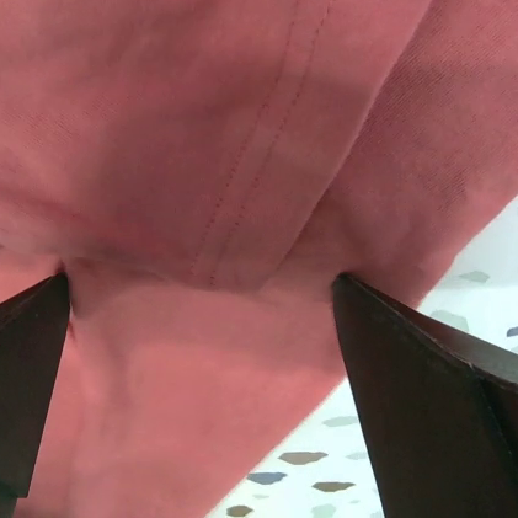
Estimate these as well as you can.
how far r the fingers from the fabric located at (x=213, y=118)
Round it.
6 centimetres
